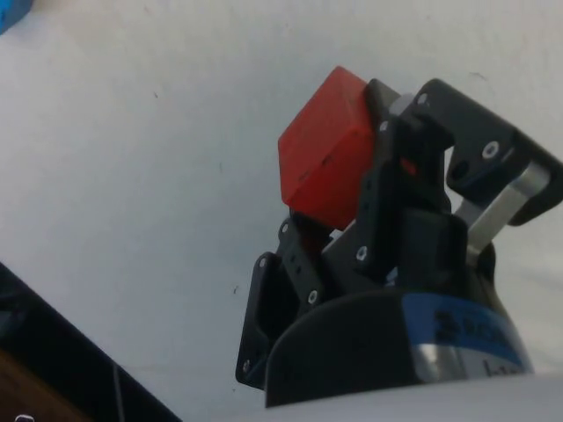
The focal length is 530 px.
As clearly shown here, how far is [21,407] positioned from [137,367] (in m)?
0.325

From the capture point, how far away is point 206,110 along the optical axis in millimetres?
452

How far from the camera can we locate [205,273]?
0.591 m

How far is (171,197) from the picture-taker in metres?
0.520

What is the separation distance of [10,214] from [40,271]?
3.40 inches

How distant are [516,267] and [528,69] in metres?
0.217

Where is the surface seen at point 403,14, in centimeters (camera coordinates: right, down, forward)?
(8.6, -14.7, 38.4)

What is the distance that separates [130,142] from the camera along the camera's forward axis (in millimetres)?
481

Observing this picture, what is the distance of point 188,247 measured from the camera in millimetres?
565

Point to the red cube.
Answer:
(323,161)

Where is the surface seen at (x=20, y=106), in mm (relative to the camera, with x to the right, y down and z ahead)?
(-227, -98, 467)

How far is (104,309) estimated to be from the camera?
651mm

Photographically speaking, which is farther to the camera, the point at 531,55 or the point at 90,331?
the point at 90,331

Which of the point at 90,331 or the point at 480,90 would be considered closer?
the point at 480,90

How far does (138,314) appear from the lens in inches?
25.58

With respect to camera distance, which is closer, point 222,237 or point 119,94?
point 119,94

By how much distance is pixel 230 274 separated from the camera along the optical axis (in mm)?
588

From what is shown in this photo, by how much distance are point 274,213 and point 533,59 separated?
0.255 metres
